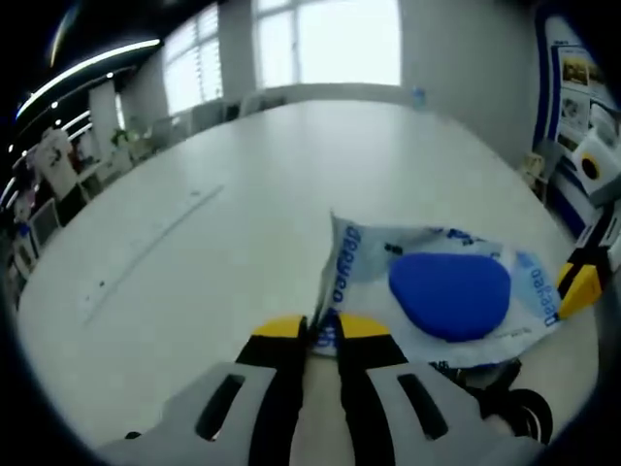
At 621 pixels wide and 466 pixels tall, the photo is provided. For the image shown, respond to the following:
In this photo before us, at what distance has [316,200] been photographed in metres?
0.23

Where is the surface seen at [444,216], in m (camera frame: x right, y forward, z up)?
(0.141, 0.199, 0.012)

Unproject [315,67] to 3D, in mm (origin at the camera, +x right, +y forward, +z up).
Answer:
(-30, 1758, 1755)

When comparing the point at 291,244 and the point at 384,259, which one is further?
the point at 291,244

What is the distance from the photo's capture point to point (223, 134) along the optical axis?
63.0 centimetres

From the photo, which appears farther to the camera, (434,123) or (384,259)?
(434,123)

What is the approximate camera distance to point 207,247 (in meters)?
0.18

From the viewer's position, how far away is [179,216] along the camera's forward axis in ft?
0.75

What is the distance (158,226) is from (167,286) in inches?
4.67

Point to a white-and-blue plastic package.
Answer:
[441,291]

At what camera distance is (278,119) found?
73.0 centimetres

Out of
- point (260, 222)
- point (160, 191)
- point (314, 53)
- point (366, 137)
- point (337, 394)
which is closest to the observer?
point (337, 394)

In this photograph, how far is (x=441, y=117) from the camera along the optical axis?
92.4 cm

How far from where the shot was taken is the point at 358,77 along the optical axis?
167.8 centimetres

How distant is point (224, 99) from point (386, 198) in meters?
3.13

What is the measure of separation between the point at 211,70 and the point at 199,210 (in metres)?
3.32

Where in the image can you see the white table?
(243, 184)

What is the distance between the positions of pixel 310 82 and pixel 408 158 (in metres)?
2.18

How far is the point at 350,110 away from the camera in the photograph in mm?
880
